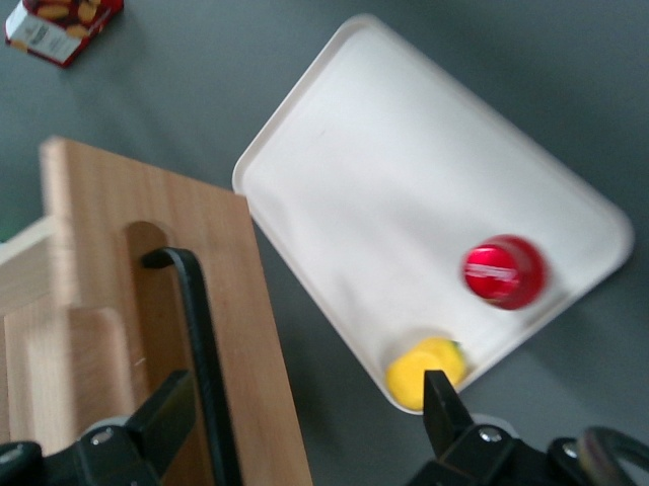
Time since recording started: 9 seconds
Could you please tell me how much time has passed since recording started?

9 seconds have passed since recording started.

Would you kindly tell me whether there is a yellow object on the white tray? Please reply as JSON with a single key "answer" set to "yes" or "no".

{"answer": "yes"}

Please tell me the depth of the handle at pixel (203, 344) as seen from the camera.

6.6 inches

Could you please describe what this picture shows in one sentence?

A robot gripper is near a wooden piece with a black handle, beside a white tray holding a red round object and a yellow object on a grey surface, with part of a red package in the corner.

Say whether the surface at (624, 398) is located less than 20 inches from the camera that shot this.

Yes

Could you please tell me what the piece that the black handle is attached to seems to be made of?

It seems to be made of wood.

